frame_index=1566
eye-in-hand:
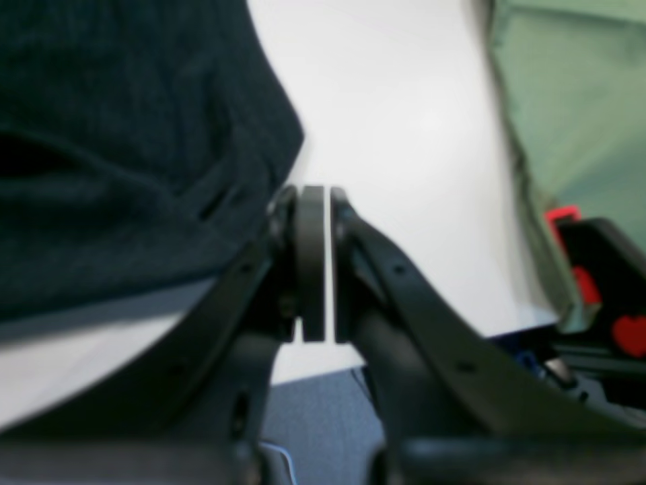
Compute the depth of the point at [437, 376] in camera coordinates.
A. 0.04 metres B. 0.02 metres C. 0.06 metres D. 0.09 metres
C
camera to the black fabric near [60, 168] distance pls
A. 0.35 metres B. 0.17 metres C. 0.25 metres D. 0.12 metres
D
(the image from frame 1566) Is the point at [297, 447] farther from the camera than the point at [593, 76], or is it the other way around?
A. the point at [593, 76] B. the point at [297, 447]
B
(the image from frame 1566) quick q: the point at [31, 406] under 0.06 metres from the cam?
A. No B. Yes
A
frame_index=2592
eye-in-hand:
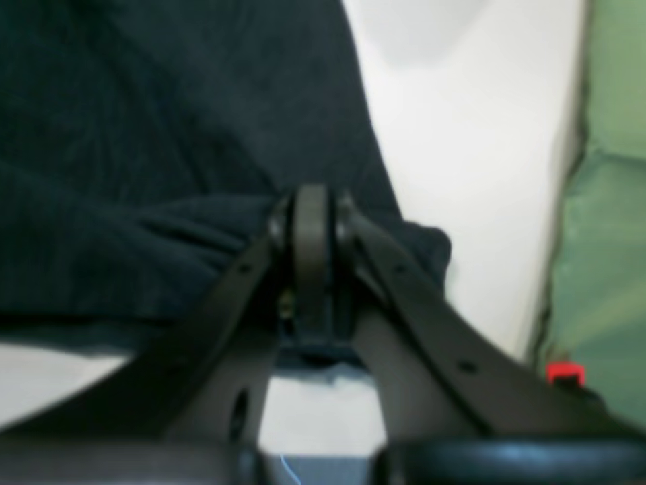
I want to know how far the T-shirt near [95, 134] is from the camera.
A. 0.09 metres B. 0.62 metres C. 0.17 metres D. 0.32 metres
C
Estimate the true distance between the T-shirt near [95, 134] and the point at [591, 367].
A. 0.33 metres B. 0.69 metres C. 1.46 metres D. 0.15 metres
A
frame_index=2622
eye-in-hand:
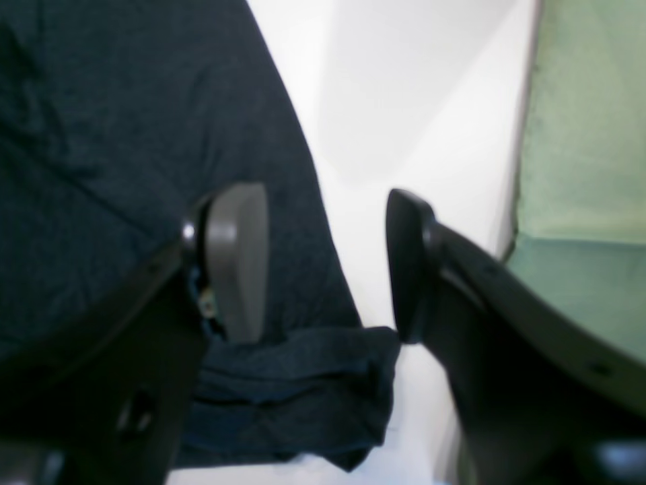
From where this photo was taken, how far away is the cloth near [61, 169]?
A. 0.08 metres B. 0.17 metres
B
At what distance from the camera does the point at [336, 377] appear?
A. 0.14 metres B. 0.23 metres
B
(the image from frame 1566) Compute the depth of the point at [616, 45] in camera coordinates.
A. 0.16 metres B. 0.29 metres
B
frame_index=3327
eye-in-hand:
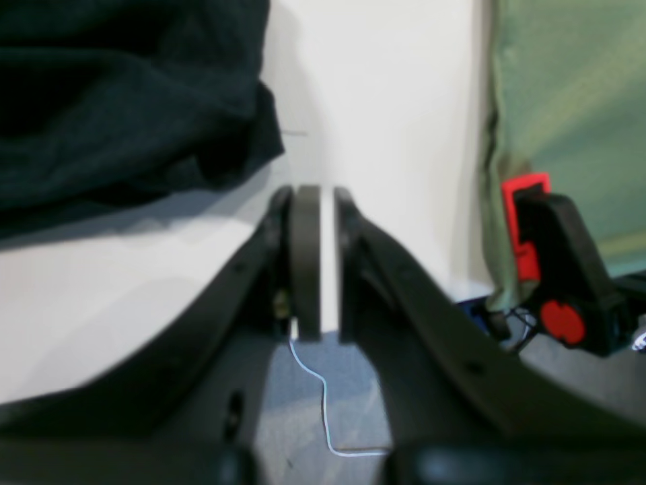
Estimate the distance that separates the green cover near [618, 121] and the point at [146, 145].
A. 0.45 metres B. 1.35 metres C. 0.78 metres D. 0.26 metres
D
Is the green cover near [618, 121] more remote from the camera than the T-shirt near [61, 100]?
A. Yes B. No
A
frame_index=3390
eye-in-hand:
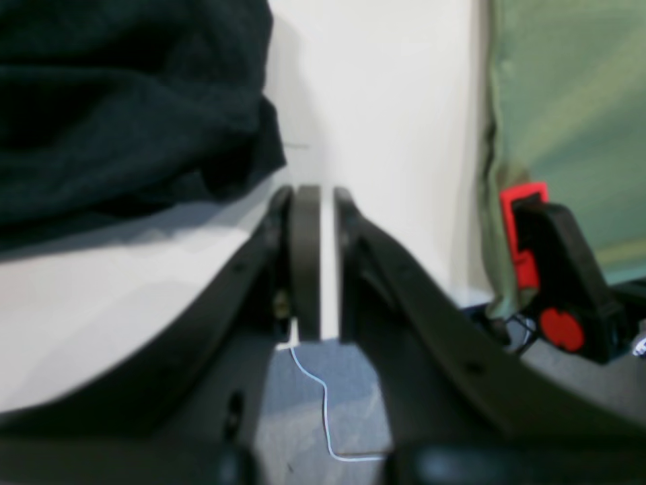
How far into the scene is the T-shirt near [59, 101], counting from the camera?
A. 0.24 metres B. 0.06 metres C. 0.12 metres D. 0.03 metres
C
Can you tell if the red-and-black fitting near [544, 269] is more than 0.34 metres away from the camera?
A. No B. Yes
A
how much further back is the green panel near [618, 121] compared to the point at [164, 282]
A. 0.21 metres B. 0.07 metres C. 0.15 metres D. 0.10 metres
B
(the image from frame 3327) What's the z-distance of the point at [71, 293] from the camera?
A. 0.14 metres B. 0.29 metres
A
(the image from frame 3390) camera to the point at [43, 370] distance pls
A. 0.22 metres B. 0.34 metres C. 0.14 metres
C
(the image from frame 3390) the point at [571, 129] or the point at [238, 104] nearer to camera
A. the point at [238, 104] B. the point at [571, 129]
A
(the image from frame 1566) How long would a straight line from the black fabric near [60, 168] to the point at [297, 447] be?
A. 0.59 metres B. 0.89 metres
B
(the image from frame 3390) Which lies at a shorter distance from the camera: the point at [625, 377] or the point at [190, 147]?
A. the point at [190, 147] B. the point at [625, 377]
A
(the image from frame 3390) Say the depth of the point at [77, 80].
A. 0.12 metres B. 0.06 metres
A
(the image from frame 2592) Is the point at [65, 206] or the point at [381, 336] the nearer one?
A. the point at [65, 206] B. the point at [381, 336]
B
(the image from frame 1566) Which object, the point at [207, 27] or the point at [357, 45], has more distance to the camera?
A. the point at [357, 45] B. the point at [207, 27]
A
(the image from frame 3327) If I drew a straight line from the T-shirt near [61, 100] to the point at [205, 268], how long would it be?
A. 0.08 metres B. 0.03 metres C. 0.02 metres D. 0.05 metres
A
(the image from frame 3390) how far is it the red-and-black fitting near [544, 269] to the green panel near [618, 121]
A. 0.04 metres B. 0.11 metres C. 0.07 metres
B
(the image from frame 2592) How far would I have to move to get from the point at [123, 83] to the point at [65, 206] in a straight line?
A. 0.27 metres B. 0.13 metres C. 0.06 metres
C
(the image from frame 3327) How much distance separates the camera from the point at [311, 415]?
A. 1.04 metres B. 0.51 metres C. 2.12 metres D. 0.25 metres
A
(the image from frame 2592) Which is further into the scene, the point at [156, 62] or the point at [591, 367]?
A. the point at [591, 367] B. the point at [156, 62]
A
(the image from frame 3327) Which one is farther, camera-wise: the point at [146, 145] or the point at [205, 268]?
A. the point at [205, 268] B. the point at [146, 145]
A
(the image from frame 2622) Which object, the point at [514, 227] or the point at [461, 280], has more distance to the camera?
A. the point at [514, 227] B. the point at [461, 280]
A
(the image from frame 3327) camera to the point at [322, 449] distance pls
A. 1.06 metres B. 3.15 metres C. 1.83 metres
A
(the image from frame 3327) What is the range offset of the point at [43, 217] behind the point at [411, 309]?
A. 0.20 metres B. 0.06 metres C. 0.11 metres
B
